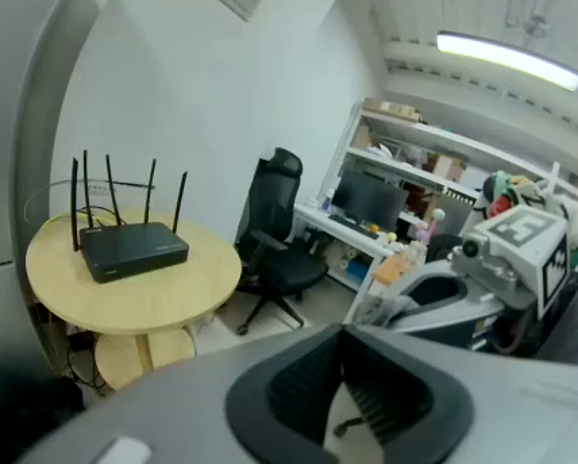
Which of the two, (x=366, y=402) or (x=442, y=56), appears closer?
(x=366, y=402)

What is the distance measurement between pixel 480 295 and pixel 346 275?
6.875 ft

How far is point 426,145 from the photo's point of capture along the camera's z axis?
1.729m

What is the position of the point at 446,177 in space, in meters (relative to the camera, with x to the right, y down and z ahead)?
(1.474, -0.536, 1.539)

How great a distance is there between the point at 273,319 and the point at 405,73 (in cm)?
307.5

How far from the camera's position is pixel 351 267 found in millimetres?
2119

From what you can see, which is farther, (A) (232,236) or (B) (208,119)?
(A) (232,236)

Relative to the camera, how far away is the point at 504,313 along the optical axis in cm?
9.5

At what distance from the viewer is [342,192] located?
1.760 metres

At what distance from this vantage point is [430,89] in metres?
1.740

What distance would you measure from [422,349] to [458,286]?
0.382 feet

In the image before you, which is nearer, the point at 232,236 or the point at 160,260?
the point at 160,260

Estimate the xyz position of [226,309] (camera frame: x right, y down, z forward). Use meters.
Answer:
(-0.456, 0.536, 1.417)

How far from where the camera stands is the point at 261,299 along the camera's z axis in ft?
4.798

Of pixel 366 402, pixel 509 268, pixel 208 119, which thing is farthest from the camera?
pixel 208 119

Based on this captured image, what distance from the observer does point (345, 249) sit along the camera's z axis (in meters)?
2.137

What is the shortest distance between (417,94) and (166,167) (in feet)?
8.624

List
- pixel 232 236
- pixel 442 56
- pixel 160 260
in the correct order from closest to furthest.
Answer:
pixel 160 260 → pixel 232 236 → pixel 442 56

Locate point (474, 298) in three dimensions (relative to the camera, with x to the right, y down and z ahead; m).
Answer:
(0.142, 0.054, 0.113)

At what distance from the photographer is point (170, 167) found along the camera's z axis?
80.6cm

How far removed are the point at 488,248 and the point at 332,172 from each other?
1.983m

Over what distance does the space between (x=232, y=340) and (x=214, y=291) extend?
0.923 m

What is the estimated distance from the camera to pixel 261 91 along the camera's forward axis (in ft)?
3.001
